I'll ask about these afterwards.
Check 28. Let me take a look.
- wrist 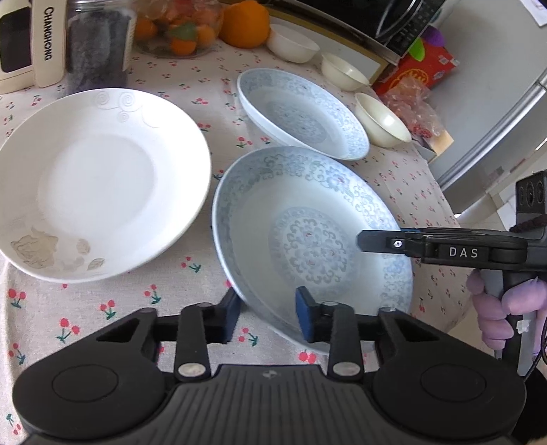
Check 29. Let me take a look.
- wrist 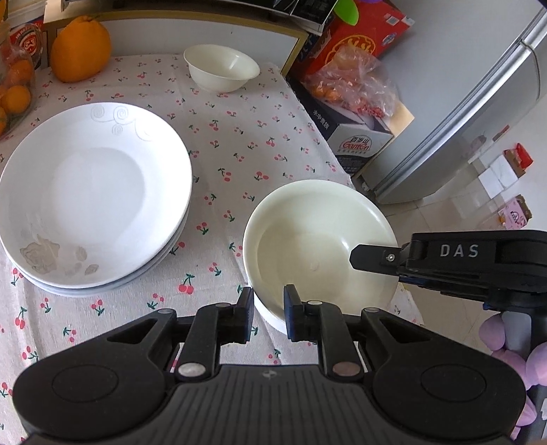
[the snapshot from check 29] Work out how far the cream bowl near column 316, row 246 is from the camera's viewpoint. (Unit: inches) 7.9 inches
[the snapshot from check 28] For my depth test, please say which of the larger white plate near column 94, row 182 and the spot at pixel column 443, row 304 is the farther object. the spot at pixel column 443, row 304
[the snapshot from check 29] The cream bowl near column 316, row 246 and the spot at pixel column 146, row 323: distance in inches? 5.7 inches
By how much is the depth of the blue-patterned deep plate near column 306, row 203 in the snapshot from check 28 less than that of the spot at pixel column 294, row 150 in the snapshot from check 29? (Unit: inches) 4.4 inches
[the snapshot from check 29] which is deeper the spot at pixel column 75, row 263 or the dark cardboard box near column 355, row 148 the dark cardboard box near column 355, row 148
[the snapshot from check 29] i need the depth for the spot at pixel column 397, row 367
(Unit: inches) 2.2 inches
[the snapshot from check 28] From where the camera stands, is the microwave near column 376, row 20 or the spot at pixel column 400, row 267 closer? the spot at pixel column 400, row 267
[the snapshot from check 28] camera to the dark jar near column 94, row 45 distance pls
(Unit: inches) 5.9 inches
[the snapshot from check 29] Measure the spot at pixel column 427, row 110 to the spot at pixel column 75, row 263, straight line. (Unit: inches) 32.8 inches
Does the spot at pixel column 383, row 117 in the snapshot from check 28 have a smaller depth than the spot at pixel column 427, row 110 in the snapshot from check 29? yes
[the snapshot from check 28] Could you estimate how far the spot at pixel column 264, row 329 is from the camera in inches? 6.2 inches
